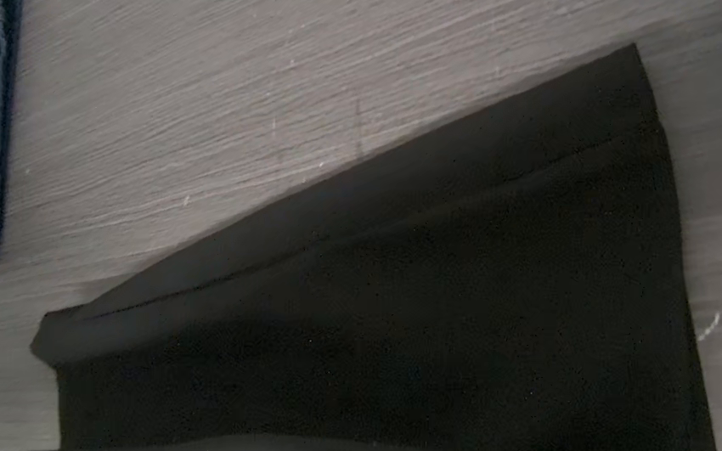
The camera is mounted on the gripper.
Operator: what depth is pixel column 272, row 200 at
Give it in cm. Round it. Don't use digits.
Robot: Thirty-six centimetres
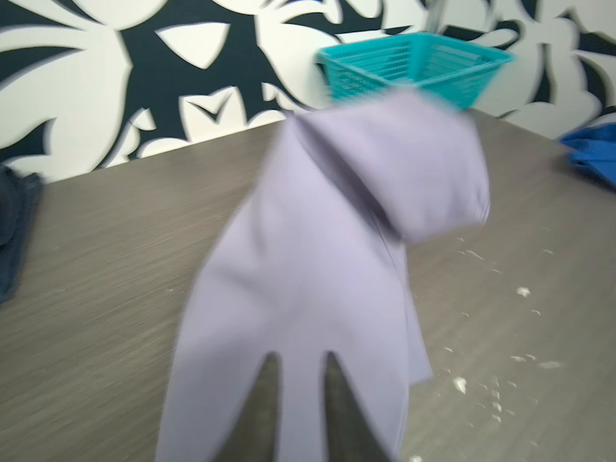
Operator: what depth is pixel column 421, row 260 at
Give it in cm. Round it. Don't use digits.
Robot: Thirty-three centimetres
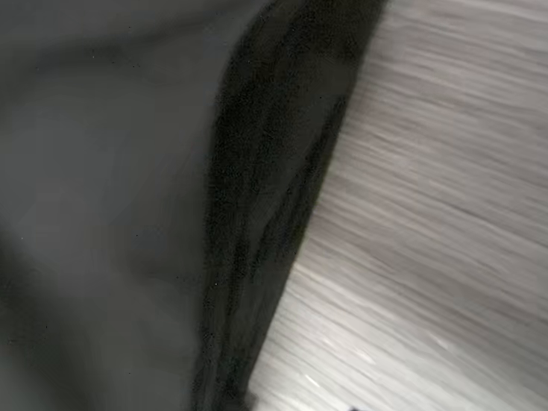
Operator: what depth is pixel column 36, row 240 at
Give it in cm. Round it. Don't use digits.
Robot: Thirteen centimetres
